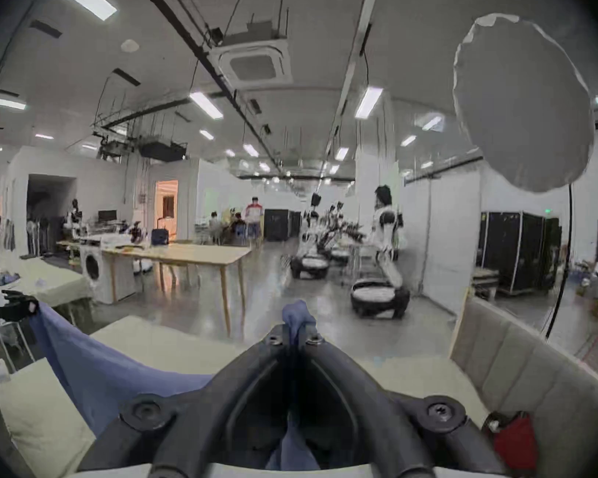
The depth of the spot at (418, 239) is 2.982 m.
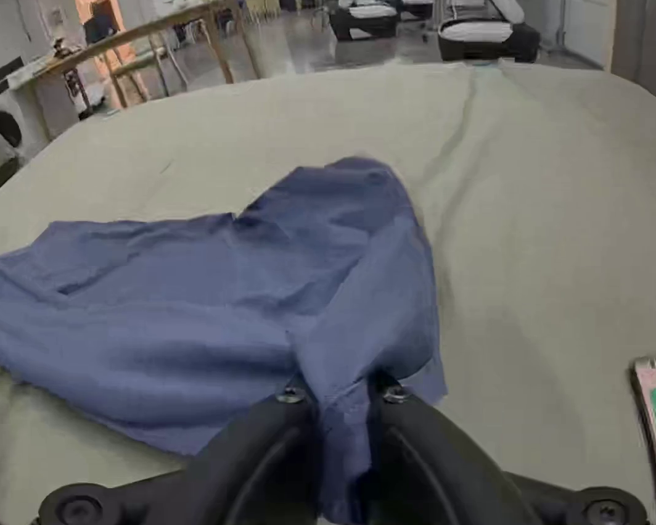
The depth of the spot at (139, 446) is 0.250 m.
